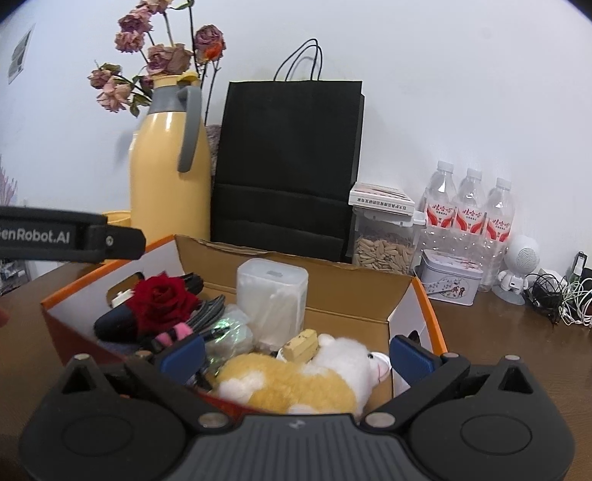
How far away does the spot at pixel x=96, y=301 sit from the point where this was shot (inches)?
About 9.1 in from the camera.
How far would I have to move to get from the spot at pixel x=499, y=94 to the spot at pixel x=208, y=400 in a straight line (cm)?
About 66.4 cm.
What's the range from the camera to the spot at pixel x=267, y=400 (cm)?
Estimated at 14.9 cm.
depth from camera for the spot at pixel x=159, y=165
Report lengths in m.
The spot at pixel x=159, y=165 sits about 0.369 m away.
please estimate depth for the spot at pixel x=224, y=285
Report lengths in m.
0.375 m.
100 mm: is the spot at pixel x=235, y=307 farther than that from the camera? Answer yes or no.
Yes.
